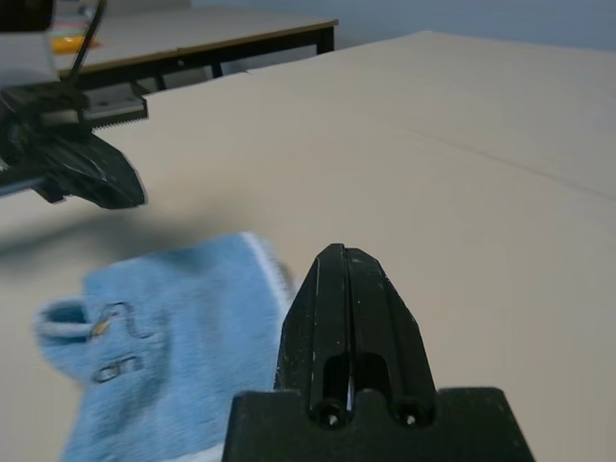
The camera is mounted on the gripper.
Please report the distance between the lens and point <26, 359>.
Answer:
Around 21.4 cm
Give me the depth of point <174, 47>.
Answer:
Around 88.9 cm
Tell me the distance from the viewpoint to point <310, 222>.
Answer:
Around 30.8 cm
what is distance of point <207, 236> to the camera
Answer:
Around 29.9 cm
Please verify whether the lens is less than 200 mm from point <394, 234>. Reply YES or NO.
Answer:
NO
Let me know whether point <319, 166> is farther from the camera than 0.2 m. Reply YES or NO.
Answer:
YES
